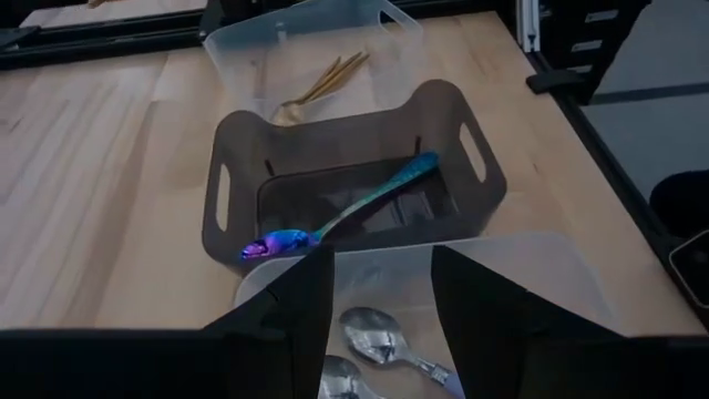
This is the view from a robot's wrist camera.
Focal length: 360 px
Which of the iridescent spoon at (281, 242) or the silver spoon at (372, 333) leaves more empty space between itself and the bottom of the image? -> the iridescent spoon
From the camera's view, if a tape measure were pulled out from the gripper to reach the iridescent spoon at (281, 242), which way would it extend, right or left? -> left
